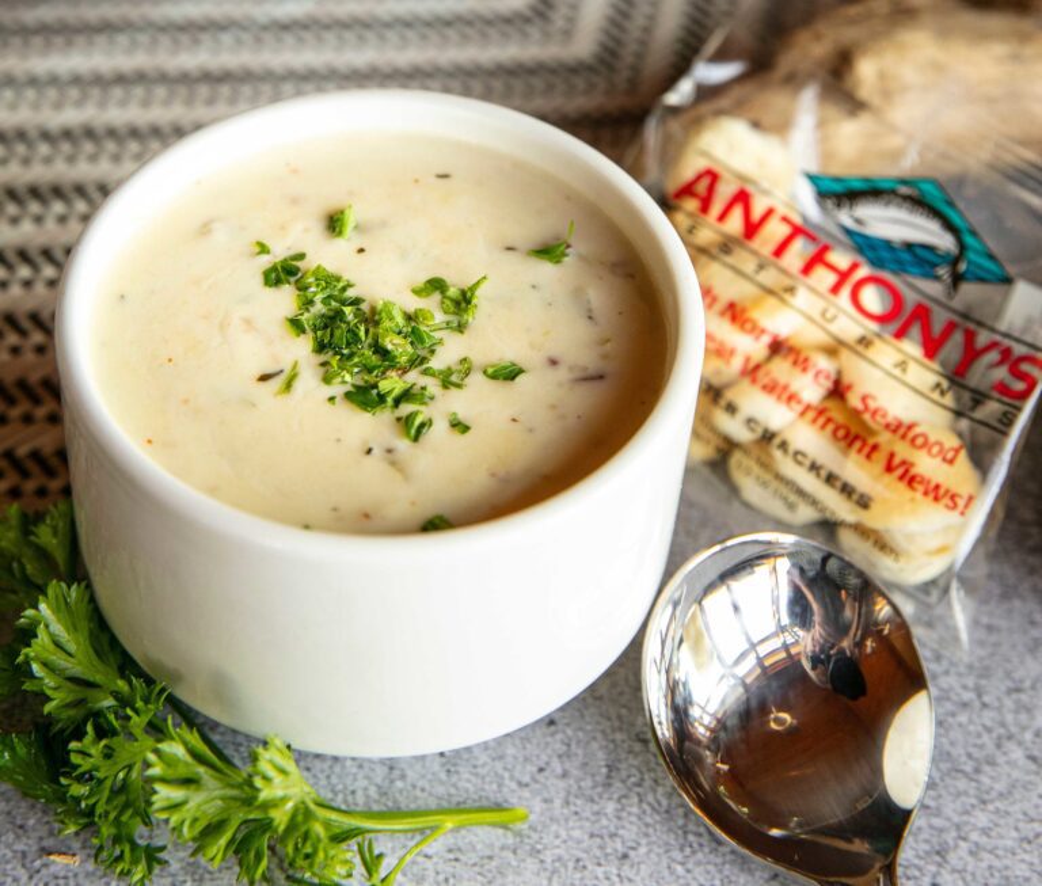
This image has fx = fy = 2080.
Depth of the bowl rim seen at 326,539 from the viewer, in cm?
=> roughly 31.0 cm
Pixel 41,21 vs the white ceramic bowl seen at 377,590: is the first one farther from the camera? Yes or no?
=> yes
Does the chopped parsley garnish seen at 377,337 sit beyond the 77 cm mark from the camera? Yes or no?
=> no
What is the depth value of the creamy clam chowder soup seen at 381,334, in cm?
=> roughly 34.6 cm
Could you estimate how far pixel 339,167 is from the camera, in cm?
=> roughly 38.3 cm
